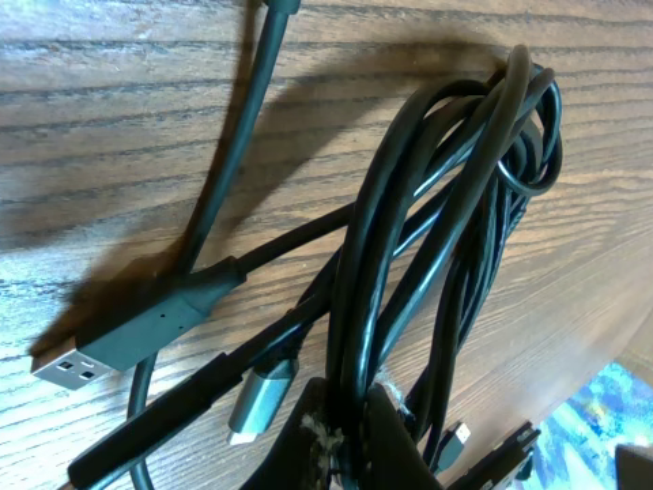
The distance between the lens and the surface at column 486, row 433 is 43.8 cm.
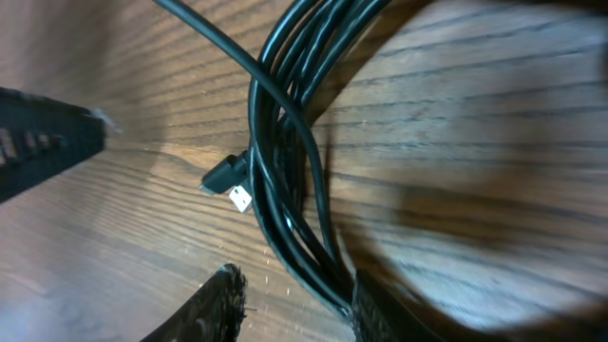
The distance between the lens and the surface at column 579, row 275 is 8.8 cm.
